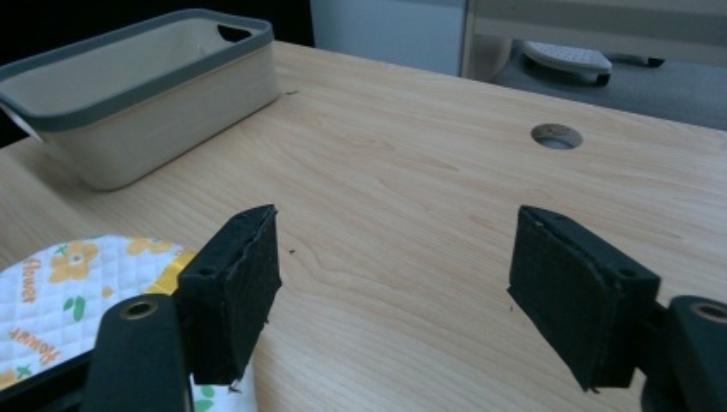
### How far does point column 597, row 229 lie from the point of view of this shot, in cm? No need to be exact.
29

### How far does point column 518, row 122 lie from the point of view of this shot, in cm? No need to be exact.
41

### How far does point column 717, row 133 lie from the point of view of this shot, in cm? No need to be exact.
37

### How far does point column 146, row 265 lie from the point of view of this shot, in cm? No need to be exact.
22

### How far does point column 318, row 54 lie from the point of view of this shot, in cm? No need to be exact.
61

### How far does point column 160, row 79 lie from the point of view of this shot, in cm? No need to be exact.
35

